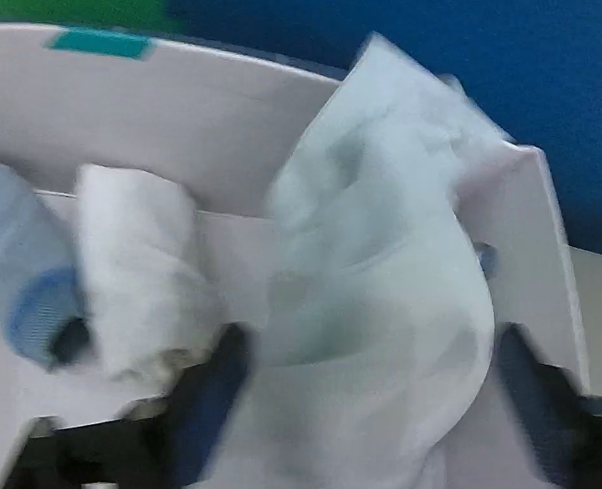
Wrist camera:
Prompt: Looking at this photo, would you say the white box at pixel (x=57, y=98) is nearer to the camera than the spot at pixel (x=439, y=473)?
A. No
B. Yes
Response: B

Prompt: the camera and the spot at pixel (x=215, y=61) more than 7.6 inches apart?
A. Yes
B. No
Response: B

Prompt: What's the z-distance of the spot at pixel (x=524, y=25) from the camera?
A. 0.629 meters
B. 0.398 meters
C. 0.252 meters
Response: C

